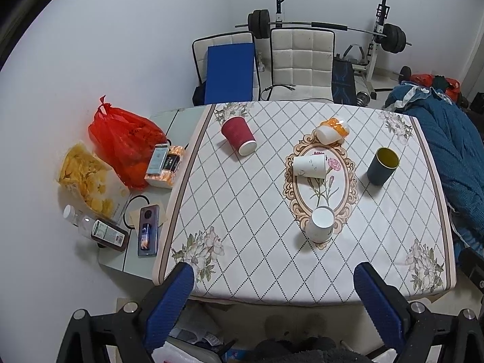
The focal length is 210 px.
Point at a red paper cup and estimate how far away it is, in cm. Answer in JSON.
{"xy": [238, 135], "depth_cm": 60.4}
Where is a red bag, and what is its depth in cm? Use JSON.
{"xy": [125, 143], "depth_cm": 53.5}
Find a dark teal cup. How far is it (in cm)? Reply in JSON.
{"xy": [383, 166], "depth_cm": 48.6}
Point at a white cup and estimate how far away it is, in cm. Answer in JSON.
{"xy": [320, 224], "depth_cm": 44.9}
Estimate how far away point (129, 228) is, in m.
0.57
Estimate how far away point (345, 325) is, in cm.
102.6
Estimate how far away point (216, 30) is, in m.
1.25
